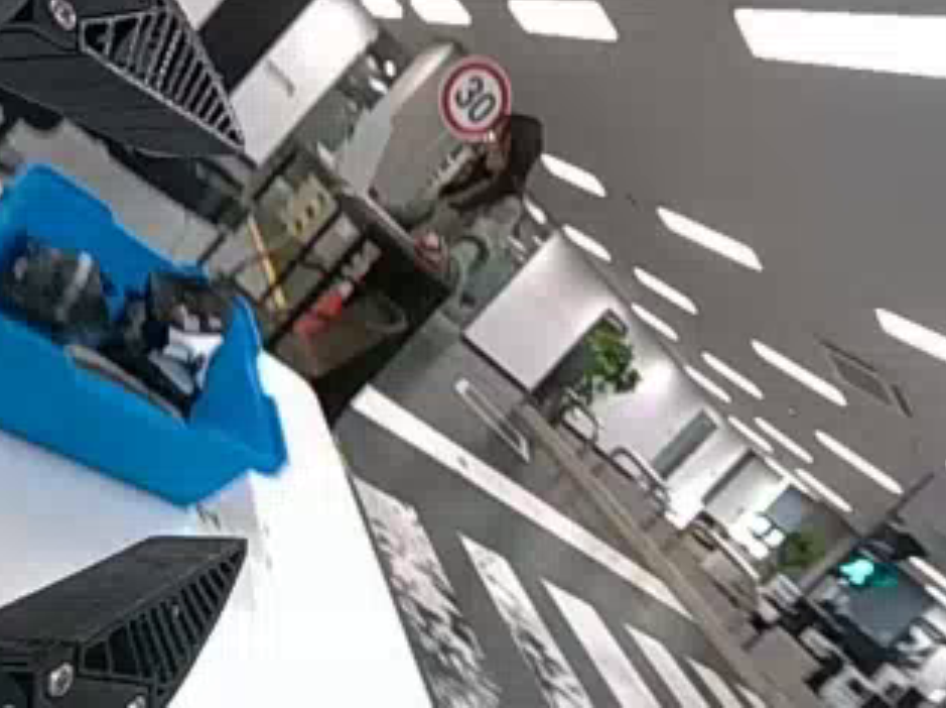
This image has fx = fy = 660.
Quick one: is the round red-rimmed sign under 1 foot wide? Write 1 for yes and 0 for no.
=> 0
